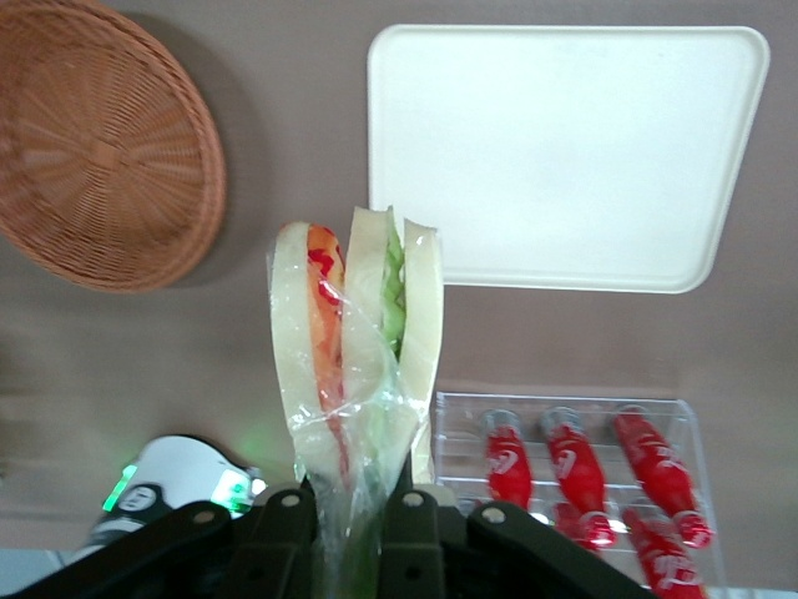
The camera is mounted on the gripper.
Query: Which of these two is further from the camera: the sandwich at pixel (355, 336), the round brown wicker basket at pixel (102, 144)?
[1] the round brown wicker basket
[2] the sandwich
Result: 1
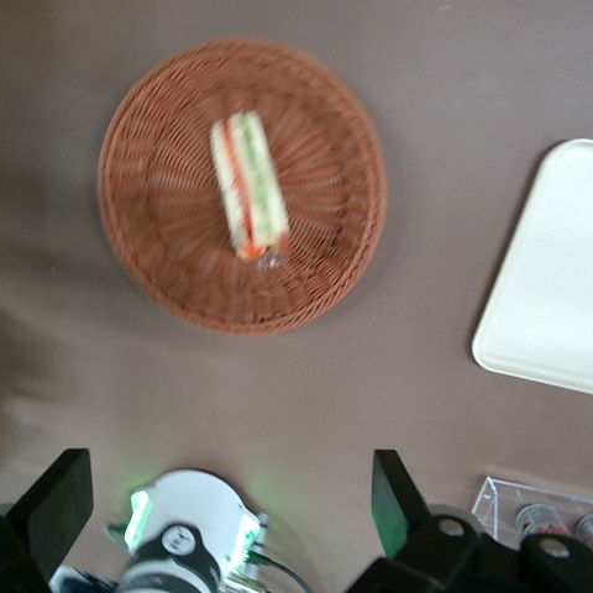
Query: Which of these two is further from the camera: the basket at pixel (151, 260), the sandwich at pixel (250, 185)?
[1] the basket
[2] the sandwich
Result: 1
